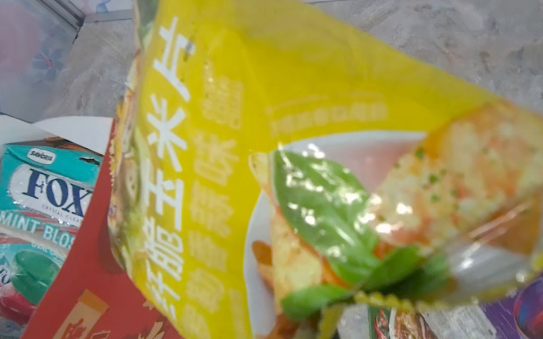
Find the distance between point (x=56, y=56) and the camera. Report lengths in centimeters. About 80.0 cm from the camera.
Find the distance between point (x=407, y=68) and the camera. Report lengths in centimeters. About 6.9 cm from the camera.
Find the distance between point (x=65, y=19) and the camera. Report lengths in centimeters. About 78.5 cm from the camera.
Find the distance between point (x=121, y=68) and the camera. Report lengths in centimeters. About 66.6 cm from the camera.
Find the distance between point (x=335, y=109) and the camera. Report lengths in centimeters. About 6.6 cm from the camera.
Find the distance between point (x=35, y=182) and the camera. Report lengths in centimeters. About 30.2 cm from the camera.
